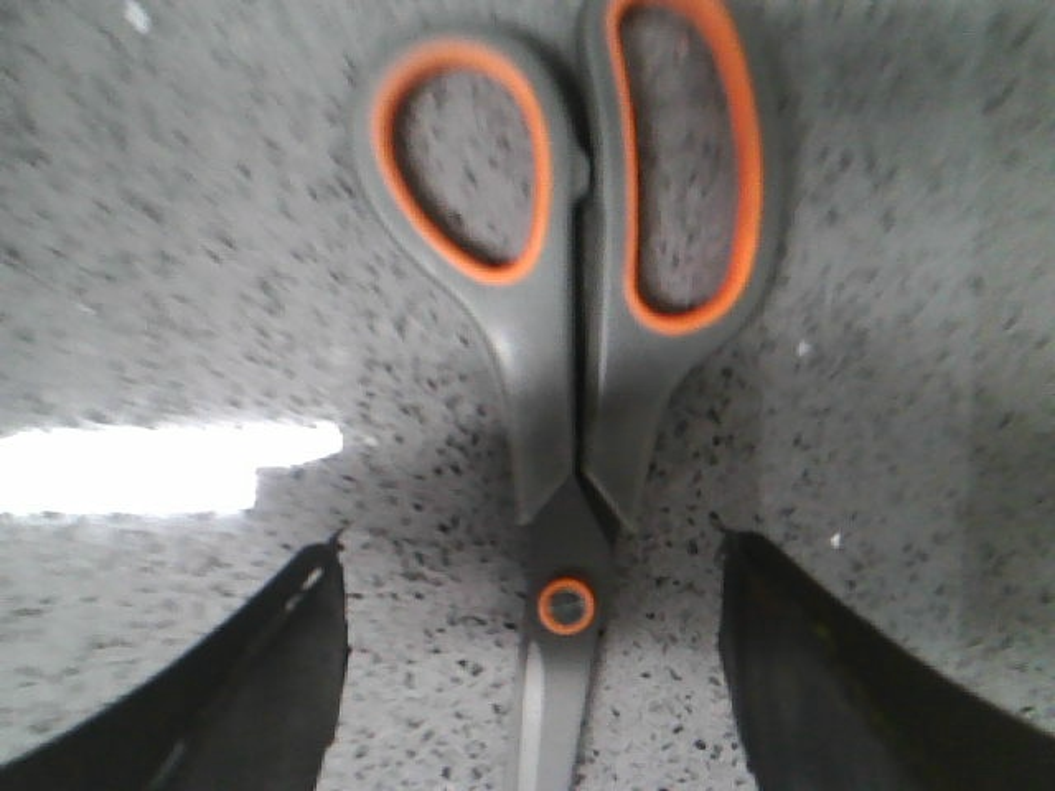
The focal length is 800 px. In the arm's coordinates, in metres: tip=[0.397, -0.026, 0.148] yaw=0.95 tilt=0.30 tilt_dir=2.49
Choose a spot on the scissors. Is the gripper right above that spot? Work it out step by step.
Scissors: at (590, 361)
Going straight down, the gripper lands at: (535, 539)
Gap right in the image: about 0.011 m
Gap up in the image: about 0.033 m
Image right, in the arm's axes = (cos(yaw), sin(yaw)) = (cos(0.95), sin(0.95)) = (0.582, 0.813)
Image up, in the arm's axes = (-sin(yaw), cos(yaw)) = (-0.813, 0.582)
Move = gap right * image right + gap up * image up = 0.011 * (0.582, 0.813) + 0.033 * (-0.813, 0.582) = (-0.020, 0.028) m
Goal = tip + move = (0.397, -0.026) + (-0.020, 0.028) = (0.377, 0.002) m
Length of the move = sqrt((-0.020)^2 + 0.028^2) = 0.034 m
Lined up (within 0.02 m)? 0.034 >= 0.02, so no
